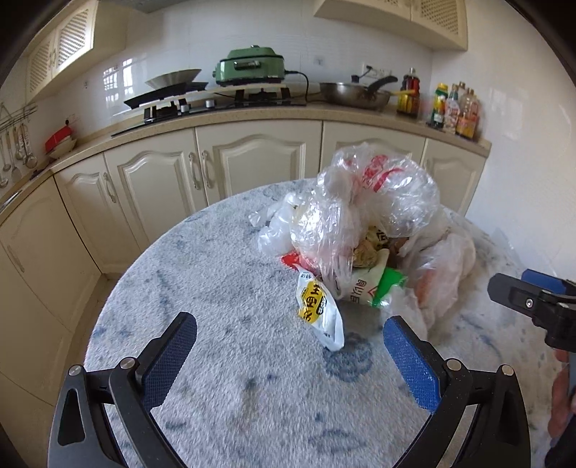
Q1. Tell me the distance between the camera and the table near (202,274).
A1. Roughly 0.220 meters from the viewpoint.

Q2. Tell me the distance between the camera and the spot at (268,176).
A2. Roughly 0.750 meters from the viewpoint.

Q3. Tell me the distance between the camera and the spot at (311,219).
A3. Roughly 0.201 meters from the viewpoint.

